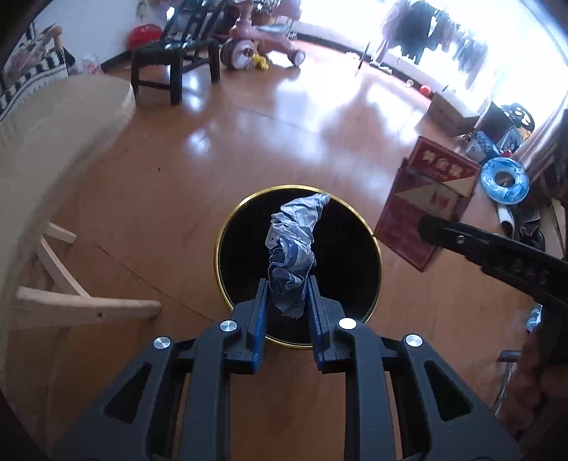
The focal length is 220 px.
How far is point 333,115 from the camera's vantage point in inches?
39.66

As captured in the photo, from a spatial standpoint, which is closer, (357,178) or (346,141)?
(357,178)

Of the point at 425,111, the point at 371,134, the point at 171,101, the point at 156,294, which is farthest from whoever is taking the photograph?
the point at 425,111

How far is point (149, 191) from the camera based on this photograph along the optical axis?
0.579 m

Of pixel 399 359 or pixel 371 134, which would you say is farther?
pixel 371 134

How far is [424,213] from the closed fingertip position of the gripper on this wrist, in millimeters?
124

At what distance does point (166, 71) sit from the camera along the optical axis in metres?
0.984

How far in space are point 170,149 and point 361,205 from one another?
0.716 m

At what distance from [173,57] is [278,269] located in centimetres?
106.5

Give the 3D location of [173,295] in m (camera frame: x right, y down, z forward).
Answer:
(-0.267, 0.158, 0.457)

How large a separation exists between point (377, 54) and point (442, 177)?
2.509 metres

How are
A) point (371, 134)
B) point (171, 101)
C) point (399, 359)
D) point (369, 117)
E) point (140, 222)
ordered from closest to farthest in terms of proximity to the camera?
point (399, 359) < point (140, 222) < point (171, 101) < point (371, 134) < point (369, 117)

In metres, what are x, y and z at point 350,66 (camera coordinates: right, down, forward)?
(0.689, -1.718, 1.735)

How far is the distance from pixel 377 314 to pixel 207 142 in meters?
0.800

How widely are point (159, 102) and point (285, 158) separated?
737 millimetres

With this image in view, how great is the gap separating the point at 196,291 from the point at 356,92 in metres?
1.586

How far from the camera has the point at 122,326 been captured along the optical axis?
1.261 feet

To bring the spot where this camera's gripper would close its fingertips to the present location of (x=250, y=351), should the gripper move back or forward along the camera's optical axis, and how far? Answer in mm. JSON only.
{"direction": "back", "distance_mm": 64}

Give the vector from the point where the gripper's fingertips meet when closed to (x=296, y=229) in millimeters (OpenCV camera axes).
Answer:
(8, -35, 2)

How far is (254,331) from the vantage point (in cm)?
7.5

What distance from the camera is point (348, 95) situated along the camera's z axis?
1221 mm

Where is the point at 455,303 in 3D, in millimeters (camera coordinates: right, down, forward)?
(641, 278, 598)

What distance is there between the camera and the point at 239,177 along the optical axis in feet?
2.204

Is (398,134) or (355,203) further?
(398,134)

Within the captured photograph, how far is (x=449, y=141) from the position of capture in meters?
1.383

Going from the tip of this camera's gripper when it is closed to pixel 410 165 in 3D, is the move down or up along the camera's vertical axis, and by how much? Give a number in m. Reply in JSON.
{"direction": "up", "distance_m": 0.086}

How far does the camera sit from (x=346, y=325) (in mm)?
73
